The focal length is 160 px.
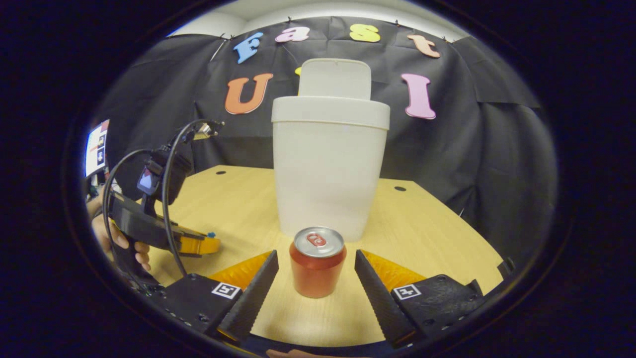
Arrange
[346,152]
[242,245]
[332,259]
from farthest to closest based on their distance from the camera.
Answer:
[242,245]
[346,152]
[332,259]

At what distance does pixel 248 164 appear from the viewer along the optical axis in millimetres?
839

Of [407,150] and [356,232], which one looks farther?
[407,150]

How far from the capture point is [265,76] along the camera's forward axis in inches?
25.80

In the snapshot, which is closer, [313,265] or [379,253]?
[313,265]

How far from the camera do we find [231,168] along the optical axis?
78.3 centimetres

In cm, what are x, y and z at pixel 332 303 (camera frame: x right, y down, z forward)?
(1.9, 19.9, 17.1)

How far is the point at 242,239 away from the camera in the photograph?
0.293 meters

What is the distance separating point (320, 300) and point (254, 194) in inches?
16.83

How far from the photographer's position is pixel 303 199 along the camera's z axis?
286 millimetres

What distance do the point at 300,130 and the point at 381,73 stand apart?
2.364 feet

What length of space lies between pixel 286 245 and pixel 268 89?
2.771ft

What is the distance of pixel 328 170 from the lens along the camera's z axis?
0.850 feet

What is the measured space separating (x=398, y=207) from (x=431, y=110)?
589 millimetres

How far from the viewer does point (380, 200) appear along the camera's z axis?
20.79 inches

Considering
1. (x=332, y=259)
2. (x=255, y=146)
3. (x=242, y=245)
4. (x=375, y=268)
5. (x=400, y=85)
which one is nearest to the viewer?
(x=375, y=268)

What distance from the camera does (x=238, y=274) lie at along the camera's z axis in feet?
0.297

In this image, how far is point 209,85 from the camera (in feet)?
2.087

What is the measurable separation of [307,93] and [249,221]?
0.406m

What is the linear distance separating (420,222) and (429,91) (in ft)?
2.402

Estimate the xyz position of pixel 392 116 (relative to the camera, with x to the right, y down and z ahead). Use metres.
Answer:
(0.344, -0.370, 0.634)

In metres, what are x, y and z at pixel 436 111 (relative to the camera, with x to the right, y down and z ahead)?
(0.591, -0.425, 0.561)

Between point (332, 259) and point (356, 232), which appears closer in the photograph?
point (332, 259)
